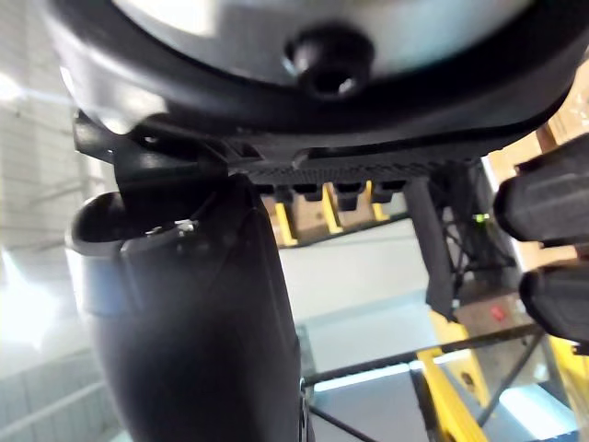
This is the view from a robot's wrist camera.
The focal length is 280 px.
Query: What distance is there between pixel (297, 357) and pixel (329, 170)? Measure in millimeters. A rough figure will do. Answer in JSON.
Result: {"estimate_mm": 57}
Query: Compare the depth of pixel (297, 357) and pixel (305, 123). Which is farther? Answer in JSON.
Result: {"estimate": "pixel (297, 357)"}
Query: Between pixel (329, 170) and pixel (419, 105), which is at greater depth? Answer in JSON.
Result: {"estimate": "pixel (329, 170)"}
